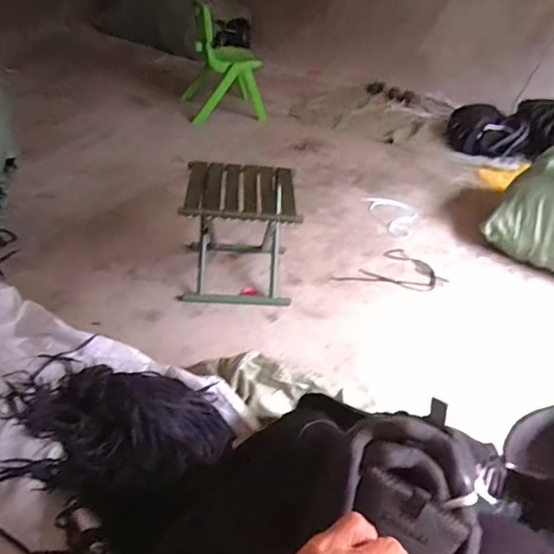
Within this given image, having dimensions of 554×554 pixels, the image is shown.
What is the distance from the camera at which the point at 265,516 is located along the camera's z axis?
0.443 meters

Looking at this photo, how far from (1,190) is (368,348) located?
57.90 inches

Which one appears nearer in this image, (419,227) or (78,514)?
(78,514)

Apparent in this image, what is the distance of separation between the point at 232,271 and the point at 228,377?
0.553m

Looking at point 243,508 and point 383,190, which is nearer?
point 243,508

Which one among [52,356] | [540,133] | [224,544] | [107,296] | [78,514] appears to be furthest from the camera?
[540,133]

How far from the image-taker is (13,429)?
95.1cm

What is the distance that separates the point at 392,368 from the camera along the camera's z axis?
1.166m

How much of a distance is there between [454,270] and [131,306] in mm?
1058

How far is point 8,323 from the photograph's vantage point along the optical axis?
1173mm

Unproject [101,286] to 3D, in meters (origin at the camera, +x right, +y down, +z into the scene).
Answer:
(-0.515, 0.027, 1.346)

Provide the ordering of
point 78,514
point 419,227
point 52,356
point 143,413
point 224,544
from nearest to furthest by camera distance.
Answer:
point 224,544 < point 78,514 < point 143,413 < point 52,356 < point 419,227

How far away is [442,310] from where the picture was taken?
1400 millimetres

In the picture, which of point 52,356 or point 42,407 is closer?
point 42,407

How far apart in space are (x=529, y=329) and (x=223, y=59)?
1.923 metres

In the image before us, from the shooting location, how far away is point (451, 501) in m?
0.377

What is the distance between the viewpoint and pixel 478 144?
2.393 meters

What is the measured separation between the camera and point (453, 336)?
4.230 feet

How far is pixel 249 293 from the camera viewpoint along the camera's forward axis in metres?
1.375

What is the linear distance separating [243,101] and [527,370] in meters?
1.871

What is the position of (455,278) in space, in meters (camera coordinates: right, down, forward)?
(0.594, 0.004, 1.536)

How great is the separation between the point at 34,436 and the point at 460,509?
83.7 centimetres

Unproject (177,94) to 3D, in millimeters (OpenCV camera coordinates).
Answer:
(-541, -989, 2477)
